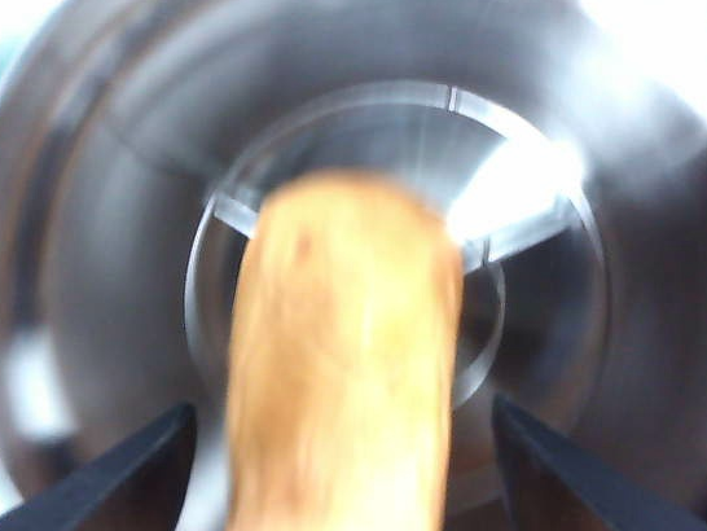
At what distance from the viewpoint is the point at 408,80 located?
0.185m

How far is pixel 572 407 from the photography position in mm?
188

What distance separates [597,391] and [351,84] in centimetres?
12.2

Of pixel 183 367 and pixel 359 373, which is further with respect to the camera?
pixel 183 367

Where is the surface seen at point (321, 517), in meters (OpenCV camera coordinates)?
(-0.006, 0.047, 0.107)

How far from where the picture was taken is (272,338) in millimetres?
107

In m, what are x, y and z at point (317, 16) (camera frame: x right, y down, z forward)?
(-0.010, -0.070, 0.165)

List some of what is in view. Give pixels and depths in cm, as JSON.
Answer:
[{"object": "potato", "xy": [346, 386], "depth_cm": 10.5}]

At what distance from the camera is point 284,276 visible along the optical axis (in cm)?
10.6

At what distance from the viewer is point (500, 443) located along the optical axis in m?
0.115

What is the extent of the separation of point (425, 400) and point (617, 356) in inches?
3.99

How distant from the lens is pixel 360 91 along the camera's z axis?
0.184 meters

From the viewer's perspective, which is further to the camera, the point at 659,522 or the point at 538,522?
the point at 538,522

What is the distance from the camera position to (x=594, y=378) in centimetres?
18.5

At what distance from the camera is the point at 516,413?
0.112 meters

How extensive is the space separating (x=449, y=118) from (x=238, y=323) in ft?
0.354

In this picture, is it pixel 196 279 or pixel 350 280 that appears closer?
pixel 350 280

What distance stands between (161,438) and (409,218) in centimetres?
6.0
